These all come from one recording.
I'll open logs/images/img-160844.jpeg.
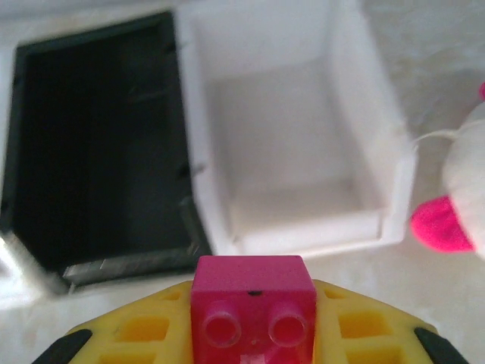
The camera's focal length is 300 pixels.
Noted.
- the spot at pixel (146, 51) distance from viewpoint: 223 mm
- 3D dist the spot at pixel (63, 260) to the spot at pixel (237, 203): 132 mm
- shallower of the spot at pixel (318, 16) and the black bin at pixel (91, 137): The spot at pixel (318, 16)
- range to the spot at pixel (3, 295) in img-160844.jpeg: 206 mm
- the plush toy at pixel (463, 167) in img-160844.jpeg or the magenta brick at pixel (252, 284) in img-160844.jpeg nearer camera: The magenta brick
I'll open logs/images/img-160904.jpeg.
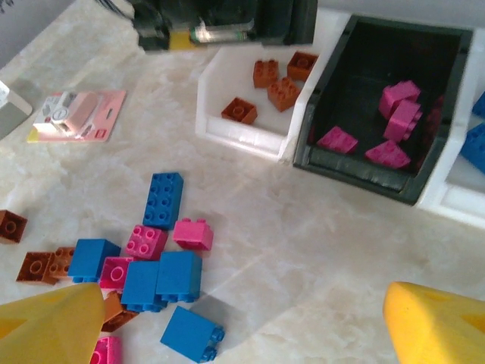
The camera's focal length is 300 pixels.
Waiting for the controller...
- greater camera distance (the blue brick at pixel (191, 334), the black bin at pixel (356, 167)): The black bin
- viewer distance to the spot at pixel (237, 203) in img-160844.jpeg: 240 mm
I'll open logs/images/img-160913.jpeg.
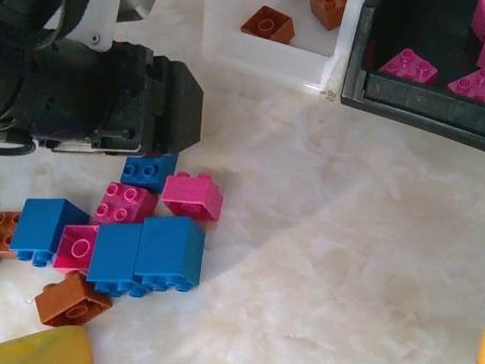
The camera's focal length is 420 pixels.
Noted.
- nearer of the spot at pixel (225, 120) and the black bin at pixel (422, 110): The black bin at pixel (422, 110)
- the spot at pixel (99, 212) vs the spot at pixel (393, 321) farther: The spot at pixel (99, 212)
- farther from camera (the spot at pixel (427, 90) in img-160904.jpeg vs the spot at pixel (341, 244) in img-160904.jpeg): The spot at pixel (427, 90) in img-160904.jpeg
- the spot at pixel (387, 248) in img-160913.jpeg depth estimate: 268 mm
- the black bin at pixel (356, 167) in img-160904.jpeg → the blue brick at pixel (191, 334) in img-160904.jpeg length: 210 mm
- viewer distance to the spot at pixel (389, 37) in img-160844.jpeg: 270 mm
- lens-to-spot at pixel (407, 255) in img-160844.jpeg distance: 216 mm
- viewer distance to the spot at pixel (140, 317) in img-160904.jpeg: 289 mm
